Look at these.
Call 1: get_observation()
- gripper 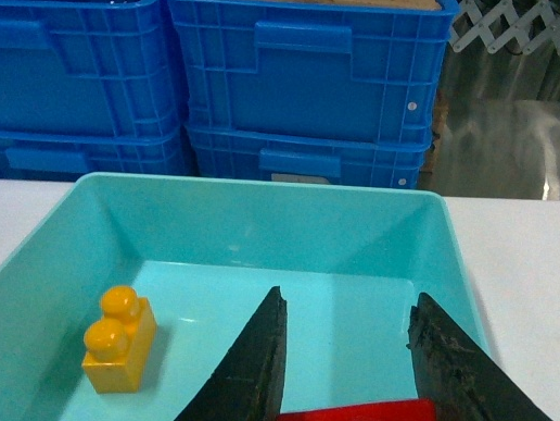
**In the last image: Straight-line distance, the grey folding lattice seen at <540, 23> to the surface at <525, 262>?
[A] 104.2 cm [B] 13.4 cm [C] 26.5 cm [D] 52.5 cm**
A

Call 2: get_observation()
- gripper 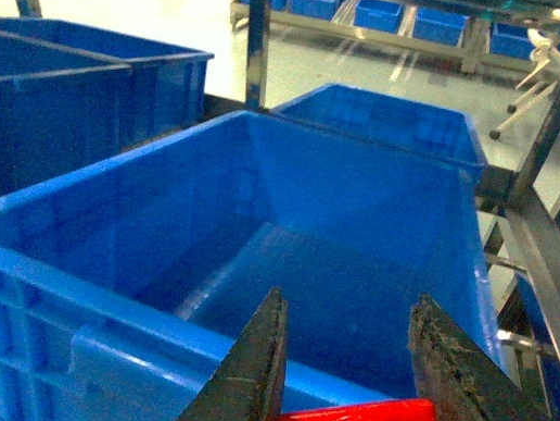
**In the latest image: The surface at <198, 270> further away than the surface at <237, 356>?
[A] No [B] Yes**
B

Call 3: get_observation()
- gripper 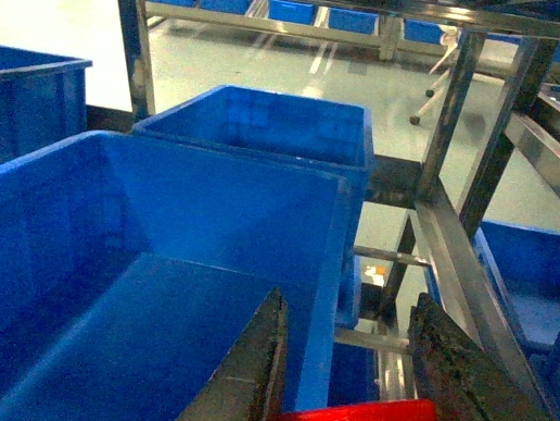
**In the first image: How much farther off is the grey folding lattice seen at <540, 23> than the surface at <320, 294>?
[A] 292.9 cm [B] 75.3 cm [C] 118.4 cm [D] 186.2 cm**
B

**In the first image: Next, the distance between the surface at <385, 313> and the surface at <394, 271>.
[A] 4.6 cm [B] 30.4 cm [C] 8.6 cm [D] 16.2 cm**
A

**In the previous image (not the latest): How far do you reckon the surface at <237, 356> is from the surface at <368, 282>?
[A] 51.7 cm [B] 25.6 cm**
A

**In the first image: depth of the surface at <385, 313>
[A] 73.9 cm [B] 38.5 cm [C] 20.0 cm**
B

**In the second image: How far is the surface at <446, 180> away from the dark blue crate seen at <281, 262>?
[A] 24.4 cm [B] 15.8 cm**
A

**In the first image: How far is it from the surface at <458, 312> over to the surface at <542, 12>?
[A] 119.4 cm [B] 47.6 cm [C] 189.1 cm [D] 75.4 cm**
A

